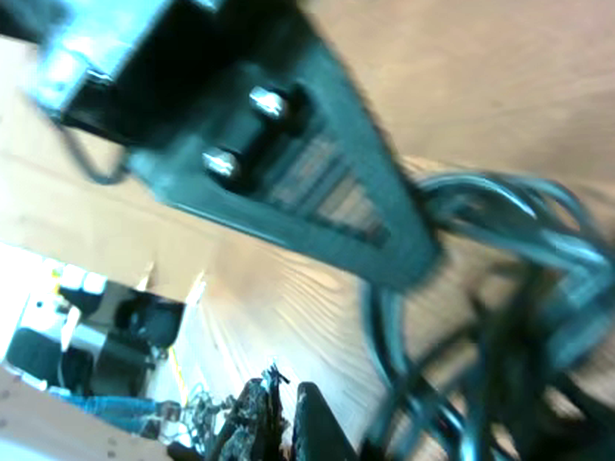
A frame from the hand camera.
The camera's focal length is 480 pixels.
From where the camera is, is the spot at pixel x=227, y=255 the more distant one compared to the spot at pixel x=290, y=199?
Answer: yes
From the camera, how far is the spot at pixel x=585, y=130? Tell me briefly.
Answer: About 35 cm.
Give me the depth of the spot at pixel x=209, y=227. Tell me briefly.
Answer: About 96 cm.
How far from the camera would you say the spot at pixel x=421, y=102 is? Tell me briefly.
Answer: Looks like 54 cm.
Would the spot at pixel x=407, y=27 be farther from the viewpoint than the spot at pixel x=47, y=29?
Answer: yes
